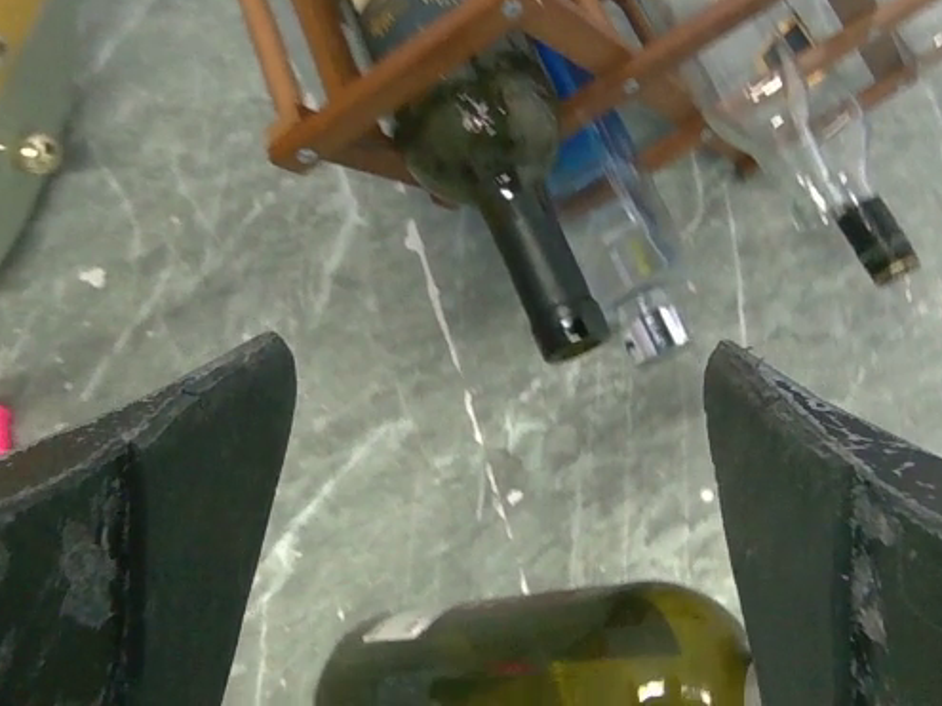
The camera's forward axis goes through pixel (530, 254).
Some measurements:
Question: Report the 3D vector pointing from the gripper's fingertips to the bottle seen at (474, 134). Axes: x right, y down, z forward. Units: cm.
Answer: (-1.7, -6.7, 19.3)

